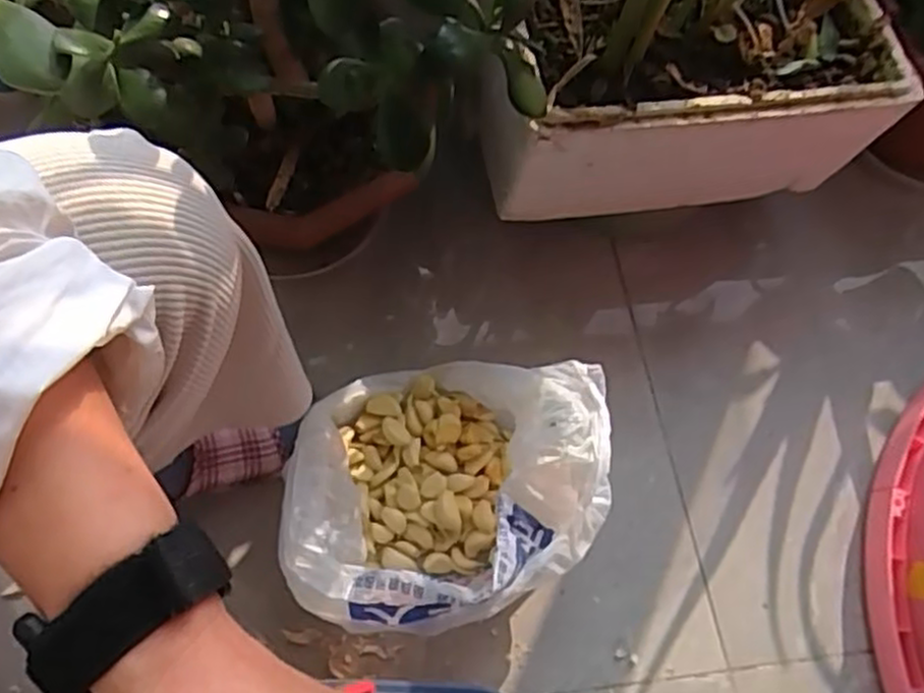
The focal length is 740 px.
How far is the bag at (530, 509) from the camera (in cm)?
63.7
